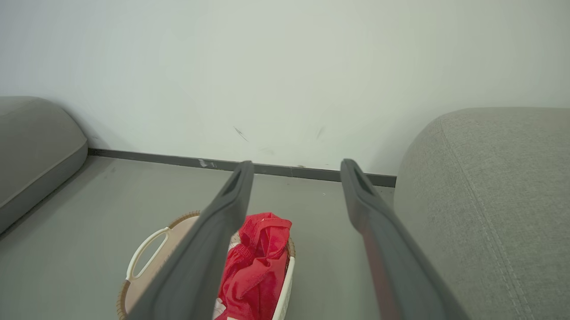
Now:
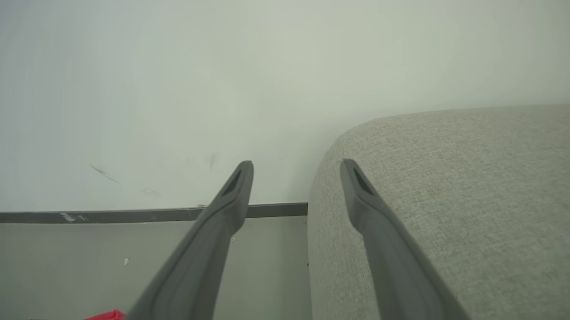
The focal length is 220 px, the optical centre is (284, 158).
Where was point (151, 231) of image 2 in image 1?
[261, 180]
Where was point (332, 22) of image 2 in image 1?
[442, 35]
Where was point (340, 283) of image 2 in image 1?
[440, 186]
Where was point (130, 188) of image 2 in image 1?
[255, 146]
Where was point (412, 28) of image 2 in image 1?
[505, 42]
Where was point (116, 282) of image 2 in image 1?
hidden
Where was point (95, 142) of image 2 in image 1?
[244, 109]
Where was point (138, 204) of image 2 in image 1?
[256, 159]
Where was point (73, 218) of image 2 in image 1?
[205, 164]
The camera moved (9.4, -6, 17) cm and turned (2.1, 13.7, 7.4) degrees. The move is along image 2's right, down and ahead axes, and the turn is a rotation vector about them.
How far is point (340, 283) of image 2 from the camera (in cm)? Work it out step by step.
Match in image 1: (440, 186)
Lens distortion: small
Without the rotation = (440, 186) rotated by (-2.1, -13.7, -7.4) degrees = (374, 175)
Shift in y = 175 - 283 = -108 px
Pixels from centre = 175 - 158 = 17 px
Depth = (focal length * move down - pixels from centre * move ahead) / shift = (220 * (-6) - 17 * 17) / (-108) = (-1320 - 289) / (-108) = -1609 / (-108) = 14.9 cm
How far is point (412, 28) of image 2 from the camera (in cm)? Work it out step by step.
Match in image 1: (505, 42)
Lens distortion: too large to triangulate
Depth by eye ≈ 28.3 cm
